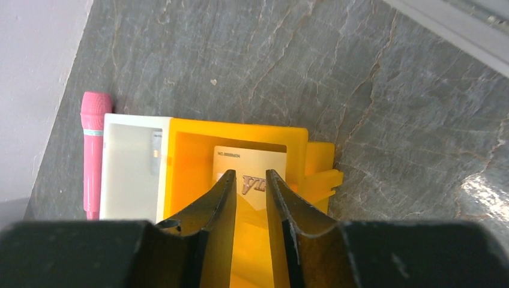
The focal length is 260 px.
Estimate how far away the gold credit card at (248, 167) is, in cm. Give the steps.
Actual span ≈ 4.1 cm
Opposite edges: (245, 200), (251, 149)
Span in pixels = √((251 - 245)² + (200 - 149)²) = 51 px
Depth = focal length · actual span / span in pixels = 260 · 4.1 / 51 = 20.9 cm
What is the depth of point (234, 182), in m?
0.127
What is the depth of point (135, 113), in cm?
39.7
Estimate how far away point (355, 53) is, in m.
0.200
